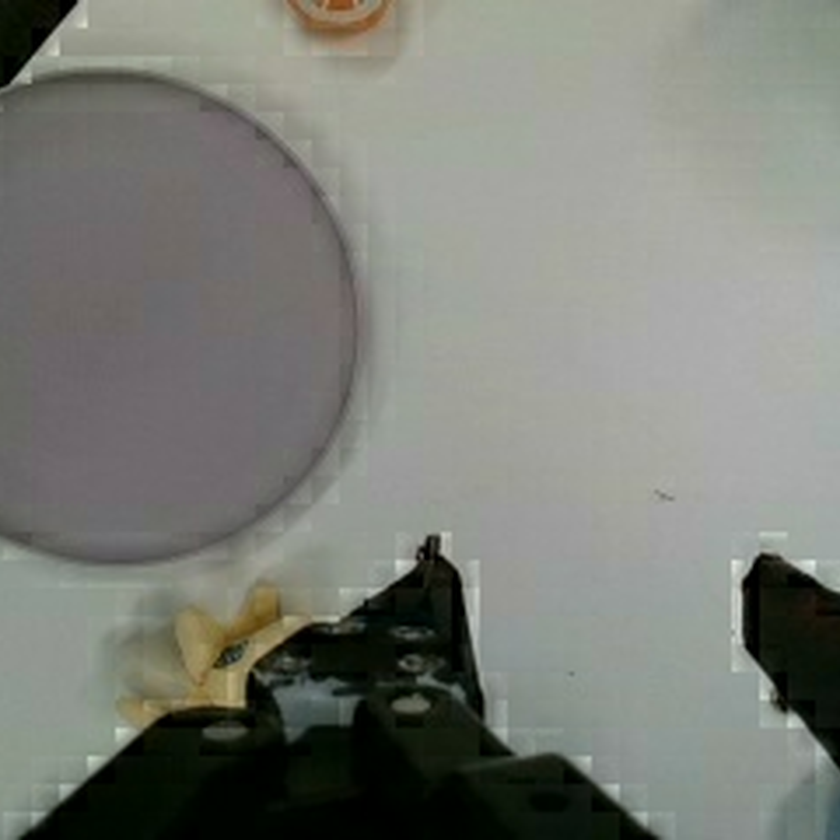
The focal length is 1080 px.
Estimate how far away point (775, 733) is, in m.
0.521
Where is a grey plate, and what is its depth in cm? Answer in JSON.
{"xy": [113, 316], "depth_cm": 50.3}
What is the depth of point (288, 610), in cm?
51.1
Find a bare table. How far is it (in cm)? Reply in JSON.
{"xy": [621, 351], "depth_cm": 51.9}
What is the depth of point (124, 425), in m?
0.503
